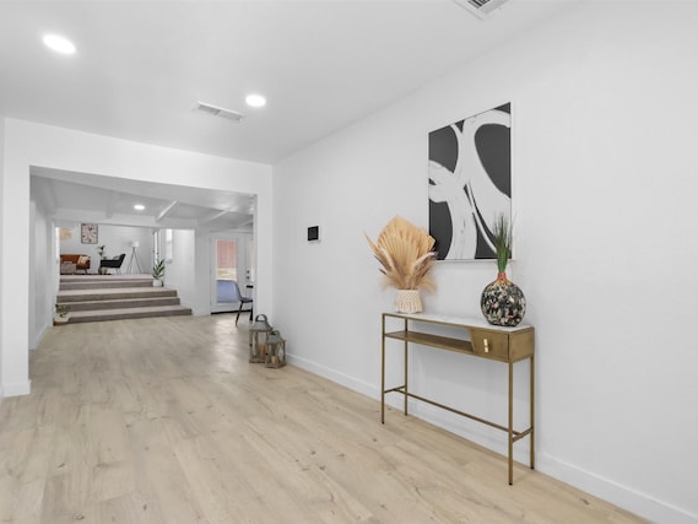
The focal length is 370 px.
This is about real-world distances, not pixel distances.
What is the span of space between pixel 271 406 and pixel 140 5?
2.81 m

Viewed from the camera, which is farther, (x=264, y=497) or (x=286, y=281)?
(x=286, y=281)

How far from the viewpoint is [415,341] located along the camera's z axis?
2516 millimetres

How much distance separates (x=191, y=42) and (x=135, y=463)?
2526 mm

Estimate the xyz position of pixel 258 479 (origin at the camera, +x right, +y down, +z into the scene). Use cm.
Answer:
(-49, 117, 200)

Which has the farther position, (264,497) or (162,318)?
(162,318)

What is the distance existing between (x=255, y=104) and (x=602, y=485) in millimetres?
3411

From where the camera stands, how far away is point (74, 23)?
205 centimetres

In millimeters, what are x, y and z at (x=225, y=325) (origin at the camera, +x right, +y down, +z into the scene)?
(-2466, 1266, 7341)

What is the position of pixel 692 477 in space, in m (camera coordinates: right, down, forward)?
(1.45, 0.91, 1.63)

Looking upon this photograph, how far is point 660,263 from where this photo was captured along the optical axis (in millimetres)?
1724

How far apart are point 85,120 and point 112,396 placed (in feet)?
8.21

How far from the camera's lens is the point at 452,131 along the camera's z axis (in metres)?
2.62

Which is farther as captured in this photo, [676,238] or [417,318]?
[417,318]

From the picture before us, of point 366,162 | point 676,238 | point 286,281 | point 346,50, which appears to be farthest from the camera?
point 286,281

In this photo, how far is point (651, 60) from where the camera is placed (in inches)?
69.6

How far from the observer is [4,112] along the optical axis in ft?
10.3

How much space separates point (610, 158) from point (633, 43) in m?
0.54

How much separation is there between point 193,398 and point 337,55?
296 centimetres

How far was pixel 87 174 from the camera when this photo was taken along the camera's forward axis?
3.66 m

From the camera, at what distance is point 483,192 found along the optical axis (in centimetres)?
241

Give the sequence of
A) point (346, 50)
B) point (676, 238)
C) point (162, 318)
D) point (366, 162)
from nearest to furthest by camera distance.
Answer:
point (676, 238), point (346, 50), point (366, 162), point (162, 318)

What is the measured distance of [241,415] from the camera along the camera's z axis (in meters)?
2.87
